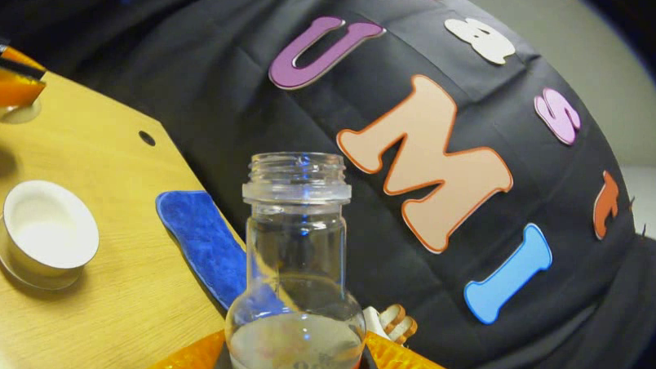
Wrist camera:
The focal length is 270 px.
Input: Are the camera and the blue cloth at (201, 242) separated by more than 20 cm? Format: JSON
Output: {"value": true}
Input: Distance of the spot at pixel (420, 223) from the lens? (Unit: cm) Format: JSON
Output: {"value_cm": 56.0}
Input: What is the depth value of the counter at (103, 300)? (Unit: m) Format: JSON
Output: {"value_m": 0.168}
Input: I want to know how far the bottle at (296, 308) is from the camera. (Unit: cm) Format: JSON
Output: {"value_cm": 8.8}
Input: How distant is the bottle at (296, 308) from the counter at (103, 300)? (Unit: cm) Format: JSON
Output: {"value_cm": 24.7}
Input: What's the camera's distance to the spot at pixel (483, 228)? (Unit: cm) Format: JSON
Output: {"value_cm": 54.7}
